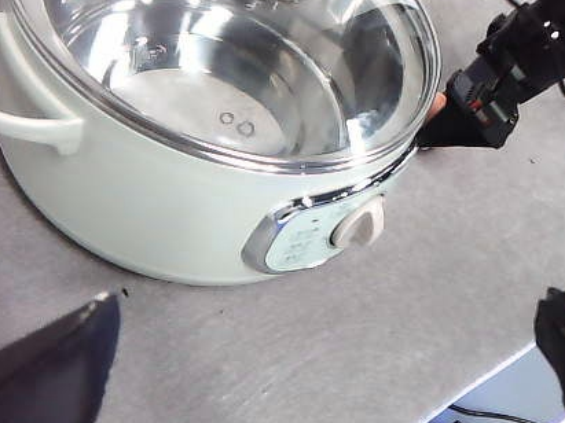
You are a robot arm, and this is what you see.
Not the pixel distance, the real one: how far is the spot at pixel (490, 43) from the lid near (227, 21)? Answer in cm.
about 20cm
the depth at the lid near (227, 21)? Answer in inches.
about 18in
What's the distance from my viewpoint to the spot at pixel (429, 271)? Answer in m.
about 0.46m
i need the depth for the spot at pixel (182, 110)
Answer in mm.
about 448mm
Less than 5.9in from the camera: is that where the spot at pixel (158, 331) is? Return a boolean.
false
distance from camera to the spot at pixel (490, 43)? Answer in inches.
about 18in
